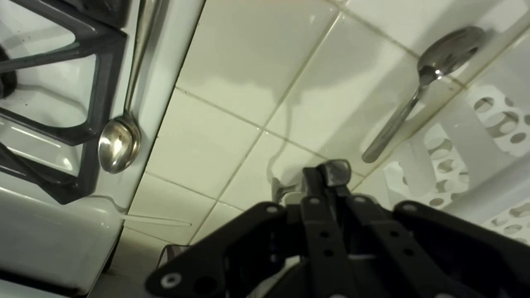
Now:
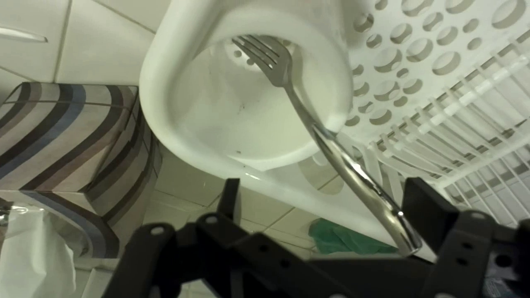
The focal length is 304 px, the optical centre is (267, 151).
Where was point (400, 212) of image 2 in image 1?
moved
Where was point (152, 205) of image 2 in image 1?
out of view
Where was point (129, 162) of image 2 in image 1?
out of view
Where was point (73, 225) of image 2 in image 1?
out of view
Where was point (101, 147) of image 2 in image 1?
out of view
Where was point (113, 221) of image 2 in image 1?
out of view
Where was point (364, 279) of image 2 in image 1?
on the gripper
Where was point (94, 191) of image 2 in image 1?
out of view
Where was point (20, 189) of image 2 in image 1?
out of view
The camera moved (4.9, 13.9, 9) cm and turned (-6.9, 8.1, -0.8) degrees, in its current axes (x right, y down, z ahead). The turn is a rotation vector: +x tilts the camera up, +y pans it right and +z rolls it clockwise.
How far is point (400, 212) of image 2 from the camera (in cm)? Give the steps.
Match in image 1: it moved, so can't triangulate
Estimated depth: about 17.1 cm
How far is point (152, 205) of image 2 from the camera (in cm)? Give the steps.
Match in image 1: out of view, so can't triangulate
Estimated depth: about 44.1 cm
